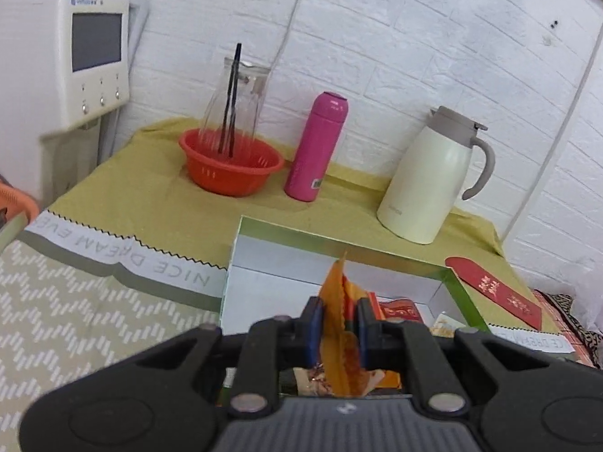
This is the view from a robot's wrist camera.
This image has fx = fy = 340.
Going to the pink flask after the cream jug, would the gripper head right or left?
Left.

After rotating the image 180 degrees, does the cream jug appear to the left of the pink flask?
Yes.

